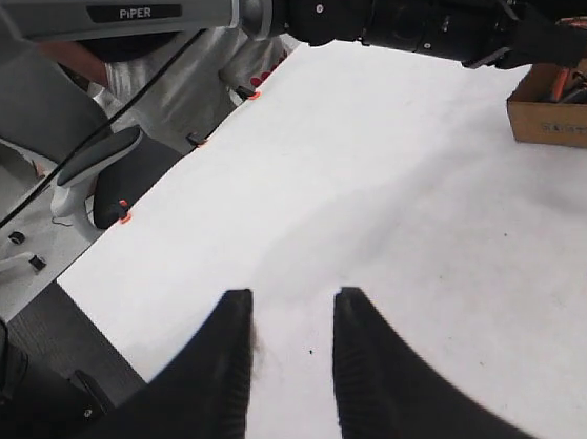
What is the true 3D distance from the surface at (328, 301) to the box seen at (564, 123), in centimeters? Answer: It comes to 27.2 centimeters.
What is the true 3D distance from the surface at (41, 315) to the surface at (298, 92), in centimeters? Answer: It comes to 48.4 centimeters.
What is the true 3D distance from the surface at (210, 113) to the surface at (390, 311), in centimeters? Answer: It comes to 88.5 centimeters.
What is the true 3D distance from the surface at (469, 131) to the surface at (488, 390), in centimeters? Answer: It comes to 29.0 centimeters.
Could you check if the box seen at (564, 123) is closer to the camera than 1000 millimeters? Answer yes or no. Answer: Yes.
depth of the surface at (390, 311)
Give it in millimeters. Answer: 460 millimeters or so.
